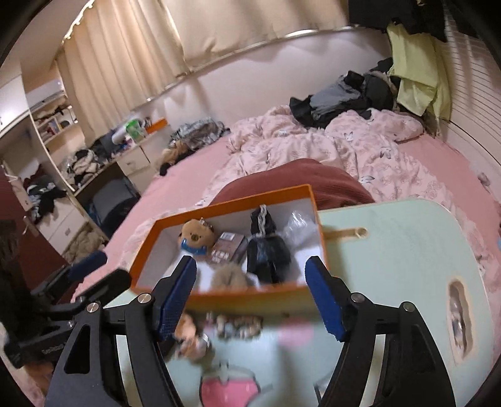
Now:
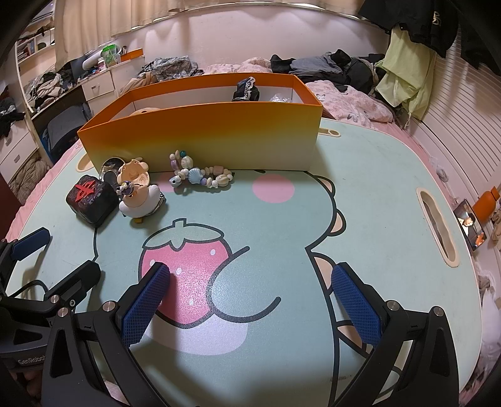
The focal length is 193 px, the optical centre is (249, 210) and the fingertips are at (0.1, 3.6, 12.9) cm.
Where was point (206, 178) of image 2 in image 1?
[239, 331]
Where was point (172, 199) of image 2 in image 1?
[216, 344]
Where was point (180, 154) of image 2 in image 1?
[214, 314]
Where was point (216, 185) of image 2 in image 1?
[248, 335]
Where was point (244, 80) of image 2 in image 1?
[256, 212]
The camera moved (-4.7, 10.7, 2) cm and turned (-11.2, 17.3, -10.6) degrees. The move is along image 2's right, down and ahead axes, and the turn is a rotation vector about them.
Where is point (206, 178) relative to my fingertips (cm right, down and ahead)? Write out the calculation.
Same point in image 1: (239, 331)
Lens distortion: too large to triangulate
Depth by eye ≈ 16.3 cm
Right of the camera = (x − centre x) × depth / focal length = (206 − 249) × 16.3 / 193 = -3.6 cm
Down from the camera = (y − centre y) × depth / focal length = (178 − 210) × 16.3 / 193 = -2.7 cm
Offset = (right, down, depth) − fingertips = (-3.6, -2.7, 16.3) − (0.1, 3.6, 12.9) = (-3.7, -6.3, 3.4) cm
Between the fingers? no
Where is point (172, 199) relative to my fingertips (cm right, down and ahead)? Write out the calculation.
Same point in image 1: (216, 344)
Lens distortion: too large to triangulate
Depth by eye ≈ 15.4 cm
Right of the camera ≈ -6.5 cm
Down from the camera ≈ -0.9 cm
Offset = (right, down, depth) − fingertips = (-6.5, -0.9, 15.4) − (0.1, 3.6, 12.9) = (-6.6, -4.5, 2.5) cm
Between the fingers? no
